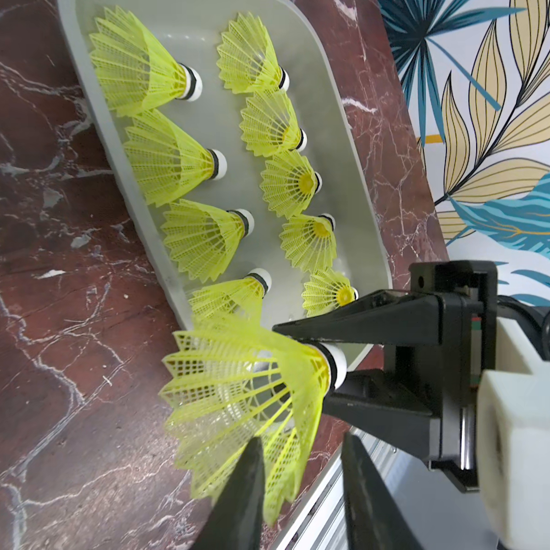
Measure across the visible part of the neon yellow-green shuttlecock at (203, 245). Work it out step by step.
Actual size ≈ 6.0 cm
Opposite edges: (198, 279), (210, 206)
Size in pixels = sqrt((210 - 198)^2 + (279 - 206)^2) = 74 px
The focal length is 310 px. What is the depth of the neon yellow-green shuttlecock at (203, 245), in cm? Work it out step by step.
Depth = focal length * actual size / size in pixels = 310 * 6.0 / 74 = 25.1 cm
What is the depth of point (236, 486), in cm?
7.2
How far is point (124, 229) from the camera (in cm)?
24.3
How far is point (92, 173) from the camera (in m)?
0.232
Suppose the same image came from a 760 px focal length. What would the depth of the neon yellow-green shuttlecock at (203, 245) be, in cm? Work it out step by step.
Depth = focal length * actual size / size in pixels = 760 * 6.0 / 74 = 61.6 cm
